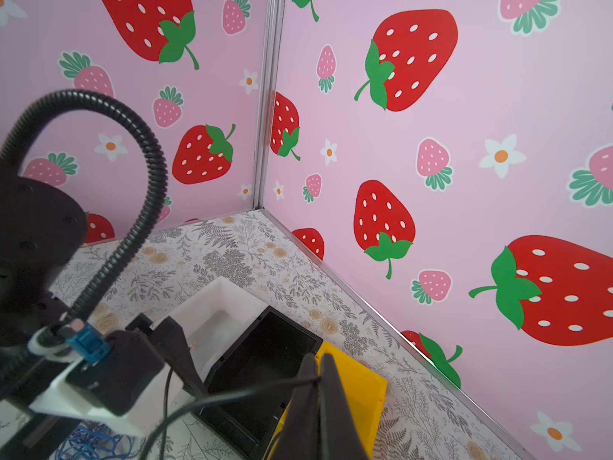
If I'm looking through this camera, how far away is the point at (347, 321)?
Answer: 60.5 centimeters
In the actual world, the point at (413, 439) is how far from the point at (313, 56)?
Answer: 79.8 centimeters
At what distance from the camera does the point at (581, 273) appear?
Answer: 36.0 centimeters
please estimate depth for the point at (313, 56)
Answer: 65.5 centimeters
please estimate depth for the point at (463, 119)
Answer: 43.3 centimeters
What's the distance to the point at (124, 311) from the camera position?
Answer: 53.0 centimeters
